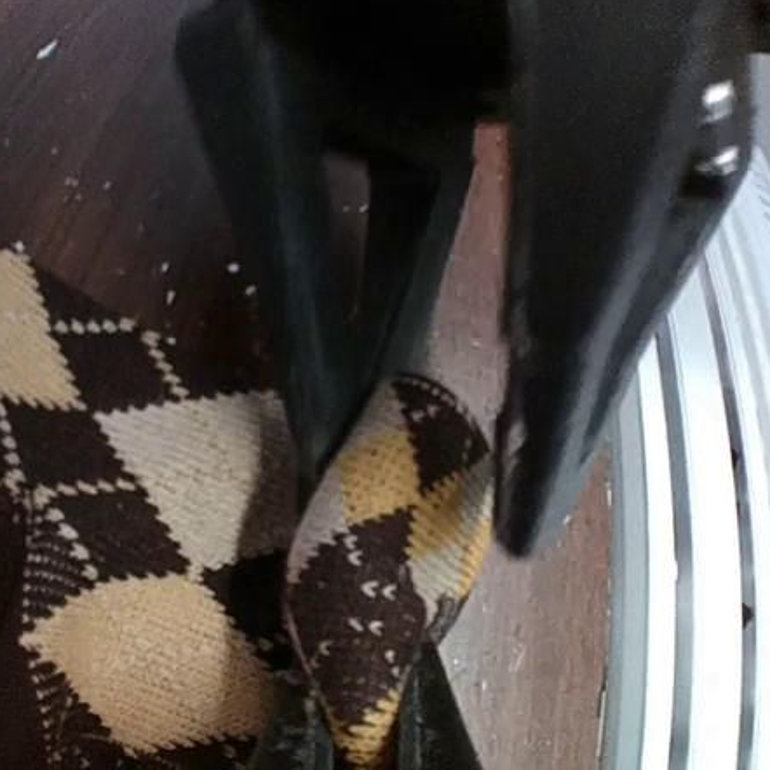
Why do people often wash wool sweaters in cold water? Cold water helps keep the wool from shrinking and matting.
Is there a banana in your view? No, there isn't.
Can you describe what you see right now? Black gripper parts are around a piece of patterned knitted fabric, with more of the same kind of fabric on the left, a dark brown surface with white specks behind, and a pale ridged object on the right.
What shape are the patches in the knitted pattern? The patches are diamond-shaped.
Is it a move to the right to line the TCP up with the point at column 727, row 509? yes
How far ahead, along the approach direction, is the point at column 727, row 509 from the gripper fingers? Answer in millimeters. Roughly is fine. 56
